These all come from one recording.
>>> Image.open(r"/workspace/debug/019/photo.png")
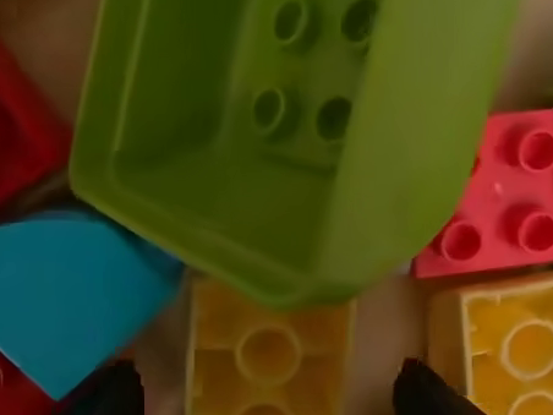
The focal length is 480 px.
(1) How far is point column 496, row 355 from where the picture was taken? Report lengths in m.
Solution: Approx. 0.101 metres
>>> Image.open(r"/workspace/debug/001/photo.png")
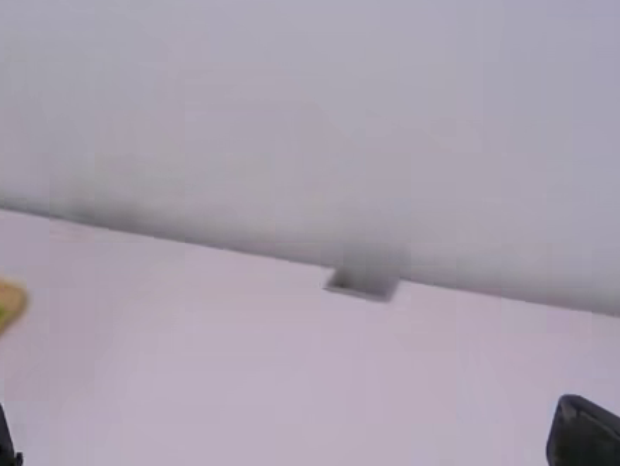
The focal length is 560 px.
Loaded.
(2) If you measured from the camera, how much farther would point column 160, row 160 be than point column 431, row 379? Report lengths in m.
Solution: Approx. 0.164 metres
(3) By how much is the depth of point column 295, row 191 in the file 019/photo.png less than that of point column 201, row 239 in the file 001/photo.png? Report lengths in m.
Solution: 0.579 metres
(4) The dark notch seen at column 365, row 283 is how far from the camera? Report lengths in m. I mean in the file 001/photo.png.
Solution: Approx. 0.536 metres
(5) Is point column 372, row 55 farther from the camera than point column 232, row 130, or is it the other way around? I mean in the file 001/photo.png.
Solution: Point column 232, row 130
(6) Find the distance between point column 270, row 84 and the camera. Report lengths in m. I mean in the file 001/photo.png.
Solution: Approx. 0.479 metres
